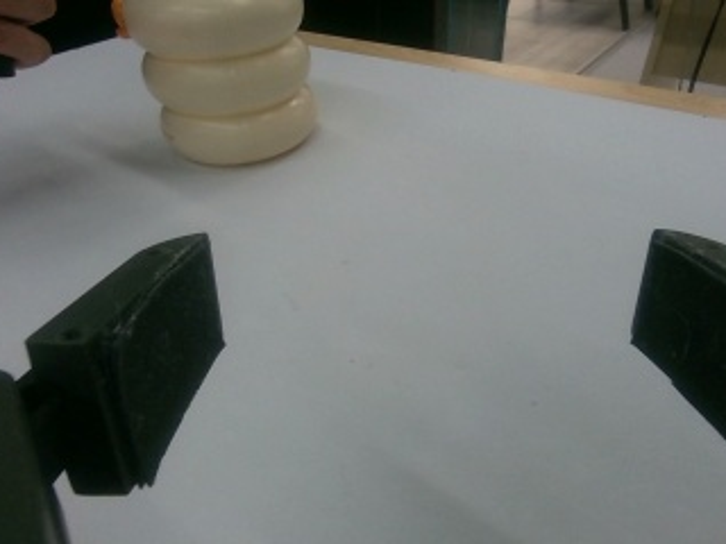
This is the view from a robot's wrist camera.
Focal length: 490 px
As for the spot at (649, 318) and the spot at (218, 409), the farther away is the spot at (218, 409).
As for the spot at (427, 495) and the spot at (634, 164), the farther away is the spot at (634, 164).
As for the spot at (214, 207) and the spot at (164, 488), the farther away is the spot at (214, 207).
The actual distance between the spot at (427, 495) and the spot at (164, 488) is close to 3 in.
